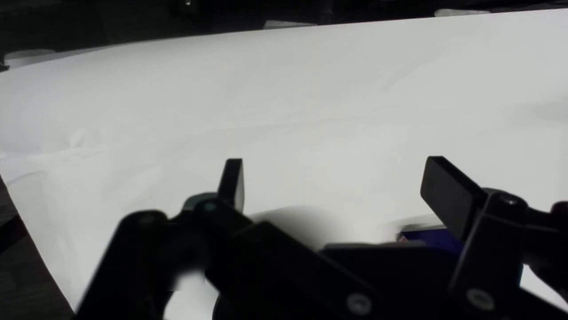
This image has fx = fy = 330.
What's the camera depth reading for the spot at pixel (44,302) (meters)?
1.375m.
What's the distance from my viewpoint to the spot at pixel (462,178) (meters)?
Its depth is about 0.136m.
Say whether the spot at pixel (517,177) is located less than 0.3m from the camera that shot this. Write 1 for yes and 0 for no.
0
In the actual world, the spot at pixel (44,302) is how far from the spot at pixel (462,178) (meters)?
About 1.753m, straight-line.
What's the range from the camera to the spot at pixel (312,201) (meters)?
0.463m or so.
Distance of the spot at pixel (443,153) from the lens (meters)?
The camera is 0.457m from the spot at pixel (443,153).
